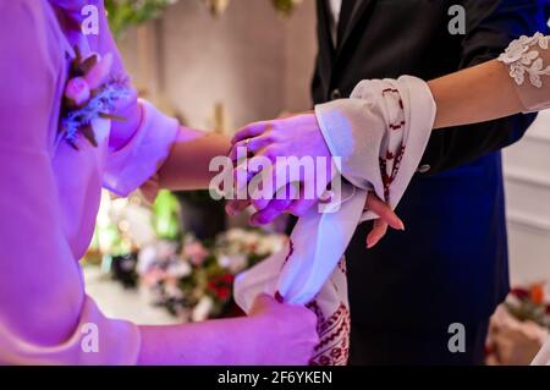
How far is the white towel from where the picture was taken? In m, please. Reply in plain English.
The white towel has a depth from the camera of 1.46 m.
